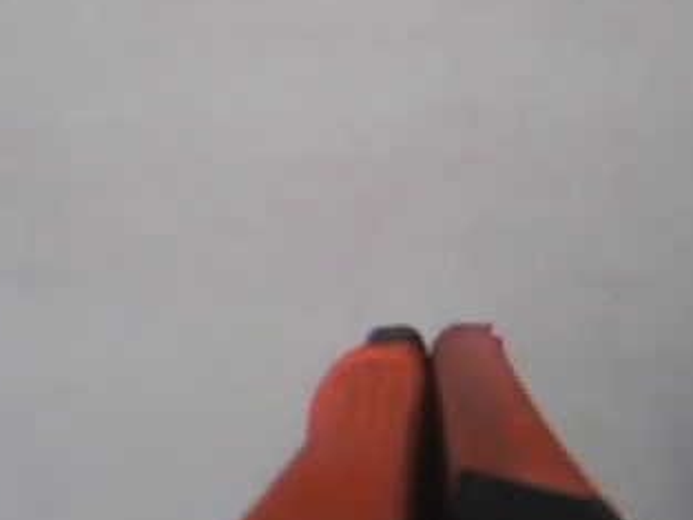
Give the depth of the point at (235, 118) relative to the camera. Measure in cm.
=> 33.7 centimeters.
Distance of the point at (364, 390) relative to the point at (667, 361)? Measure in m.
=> 0.259 meters.
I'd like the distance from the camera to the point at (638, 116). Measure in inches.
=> 14.1 inches.
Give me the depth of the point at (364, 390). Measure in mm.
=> 101 millimeters.
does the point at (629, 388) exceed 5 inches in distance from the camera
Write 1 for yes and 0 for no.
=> 1
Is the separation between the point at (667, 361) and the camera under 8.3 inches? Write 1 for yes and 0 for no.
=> 0
